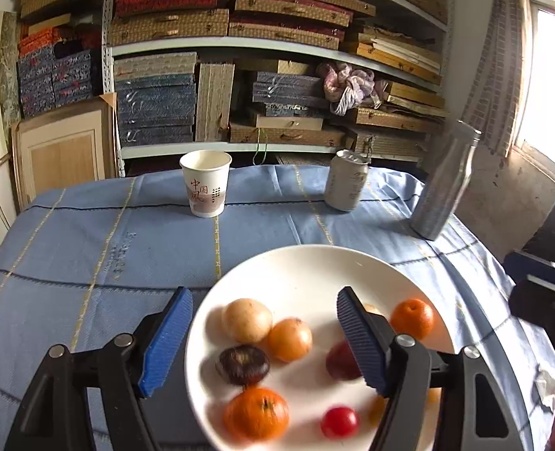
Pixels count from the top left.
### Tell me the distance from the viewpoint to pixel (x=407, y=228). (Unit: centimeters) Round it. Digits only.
41

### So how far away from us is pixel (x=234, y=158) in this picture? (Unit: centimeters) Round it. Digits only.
124

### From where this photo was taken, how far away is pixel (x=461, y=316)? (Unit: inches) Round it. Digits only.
10

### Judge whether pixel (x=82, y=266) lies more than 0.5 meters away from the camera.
No

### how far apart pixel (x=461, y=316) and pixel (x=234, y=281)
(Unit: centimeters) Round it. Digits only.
31

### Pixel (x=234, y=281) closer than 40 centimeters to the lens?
Yes

